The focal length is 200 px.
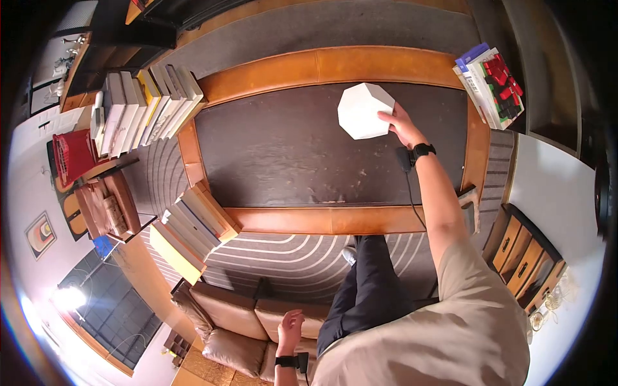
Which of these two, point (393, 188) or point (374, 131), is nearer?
point (374, 131)

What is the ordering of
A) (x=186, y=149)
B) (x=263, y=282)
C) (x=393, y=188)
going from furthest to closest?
(x=263, y=282), (x=186, y=149), (x=393, y=188)

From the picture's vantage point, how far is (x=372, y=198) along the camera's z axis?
2.419ft

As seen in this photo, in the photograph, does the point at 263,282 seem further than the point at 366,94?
Yes

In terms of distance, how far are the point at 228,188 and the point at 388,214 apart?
692 mm

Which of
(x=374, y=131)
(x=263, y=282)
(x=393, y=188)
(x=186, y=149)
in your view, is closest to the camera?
(x=374, y=131)

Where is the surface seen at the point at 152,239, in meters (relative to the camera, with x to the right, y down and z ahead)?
(-0.629, 0.187, 0.591)

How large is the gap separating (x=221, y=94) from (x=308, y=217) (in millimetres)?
613

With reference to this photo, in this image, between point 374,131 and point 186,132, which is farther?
point 186,132

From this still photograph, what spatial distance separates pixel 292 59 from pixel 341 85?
0.193 meters

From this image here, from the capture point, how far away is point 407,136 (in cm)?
46.1

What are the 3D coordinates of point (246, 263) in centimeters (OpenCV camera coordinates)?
(-58.2, 64.8, 168.7)

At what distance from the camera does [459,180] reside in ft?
2.084

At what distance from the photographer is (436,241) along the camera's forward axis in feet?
1.054

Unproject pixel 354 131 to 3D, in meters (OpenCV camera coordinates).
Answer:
(0.127, -0.175, 0.535)

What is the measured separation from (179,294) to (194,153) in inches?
53.37

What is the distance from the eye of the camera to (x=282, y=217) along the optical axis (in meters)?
0.843

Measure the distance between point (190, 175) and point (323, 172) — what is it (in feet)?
2.091

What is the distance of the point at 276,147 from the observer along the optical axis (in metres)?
0.732

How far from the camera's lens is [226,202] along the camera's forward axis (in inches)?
33.99

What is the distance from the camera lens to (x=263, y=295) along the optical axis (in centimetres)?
168.7

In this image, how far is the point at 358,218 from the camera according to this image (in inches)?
30.69

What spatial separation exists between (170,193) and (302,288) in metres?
1.500
